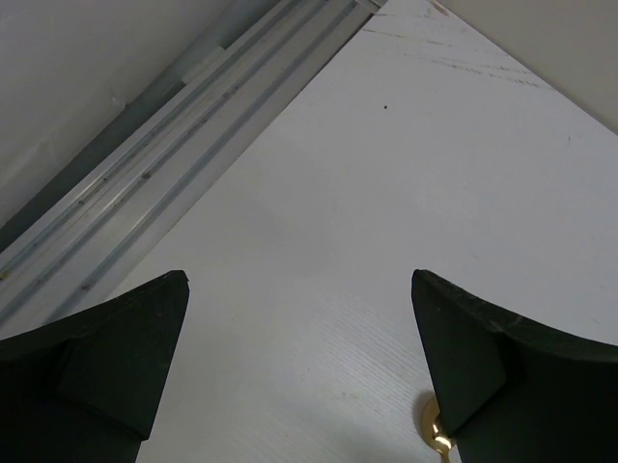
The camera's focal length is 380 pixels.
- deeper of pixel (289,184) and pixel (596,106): Pixel (596,106).
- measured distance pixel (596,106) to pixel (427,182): 299 mm.
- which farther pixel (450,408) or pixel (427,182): Pixel (427,182).
